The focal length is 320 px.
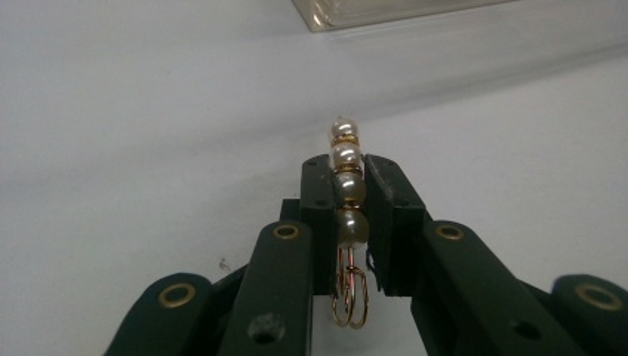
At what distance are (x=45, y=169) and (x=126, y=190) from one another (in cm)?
3.4

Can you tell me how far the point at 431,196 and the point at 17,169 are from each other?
165 millimetres

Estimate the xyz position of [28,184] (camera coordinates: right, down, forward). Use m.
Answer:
(-0.108, 0.002, 0.121)

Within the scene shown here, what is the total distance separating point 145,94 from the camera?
150 millimetres

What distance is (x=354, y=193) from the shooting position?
98mm

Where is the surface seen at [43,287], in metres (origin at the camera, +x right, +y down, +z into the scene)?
(-0.087, 0.035, 0.103)

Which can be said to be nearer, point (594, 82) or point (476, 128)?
point (476, 128)

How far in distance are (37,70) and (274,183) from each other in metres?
0.130

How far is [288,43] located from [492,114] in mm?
115

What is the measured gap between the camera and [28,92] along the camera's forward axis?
5.70 inches

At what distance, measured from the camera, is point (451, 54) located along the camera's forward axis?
7.39 inches

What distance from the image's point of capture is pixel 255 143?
14.1 centimetres

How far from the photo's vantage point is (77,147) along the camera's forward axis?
0.432ft

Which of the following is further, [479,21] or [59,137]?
[479,21]

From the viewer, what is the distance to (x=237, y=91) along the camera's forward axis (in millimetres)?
157

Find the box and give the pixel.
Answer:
[371, 11]

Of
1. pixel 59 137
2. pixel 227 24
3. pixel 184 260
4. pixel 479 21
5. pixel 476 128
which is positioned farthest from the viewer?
pixel 479 21

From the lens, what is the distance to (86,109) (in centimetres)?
14.3
